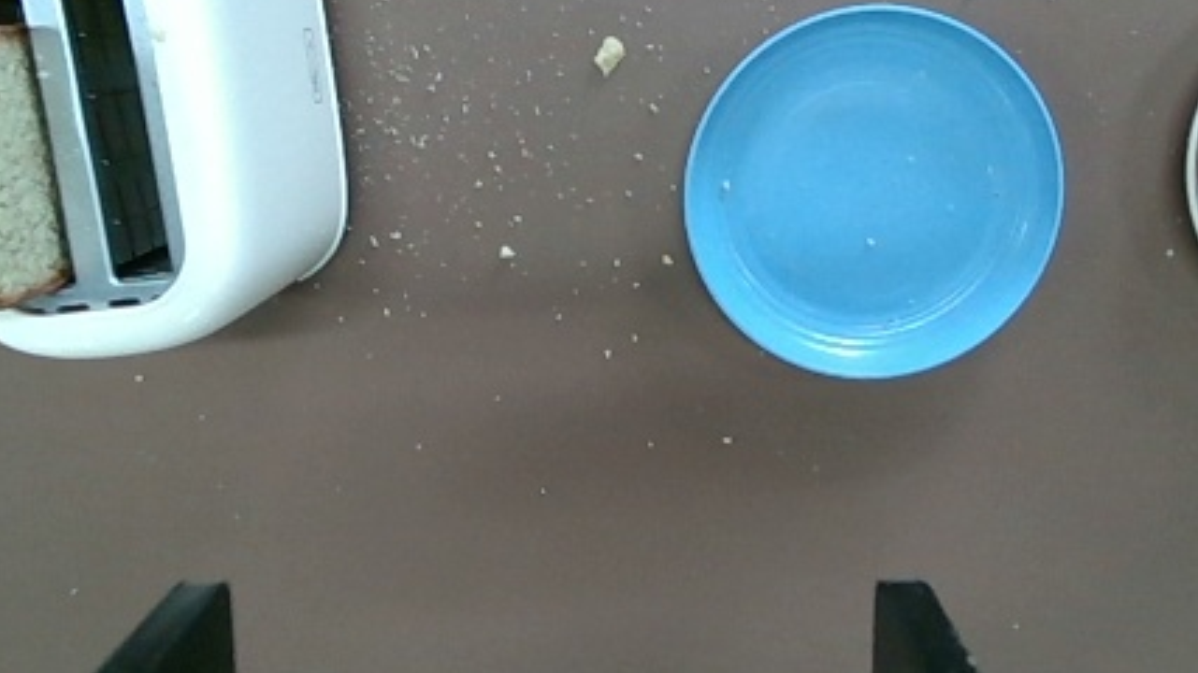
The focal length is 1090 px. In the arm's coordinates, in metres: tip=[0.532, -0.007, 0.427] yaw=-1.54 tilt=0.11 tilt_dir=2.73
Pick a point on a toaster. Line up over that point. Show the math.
Toaster: pixel (239, 71)
Going straight down, the gripper lands at: (643, 163)
Error right in the image ~ -0.162 m
Error up in the image ~ 0.062 m
Image right, in the arm's axes = (cos(yaw), sin(yaw)) = (cos(-1.54), sin(-1.54)) = (0.031, -1.000)
Image up, in the arm's axes = (-sin(yaw), cos(yaw)) = (1.000, 0.031)
Move = error right * image right + error up * image up = -0.162 * (0.031, -1.000) + 0.062 * (1.000, 0.031) = (0.057, 0.164) m
Target = tip + move = (0.532, -0.007) + (0.057, 0.164) = (0.589, 0.157) m
Distance to move = sqrt(0.057**2 + 0.164**2) = 0.174 m
Lined up before the move (within 0.02 m)? 0.174 >= 0.02, so no
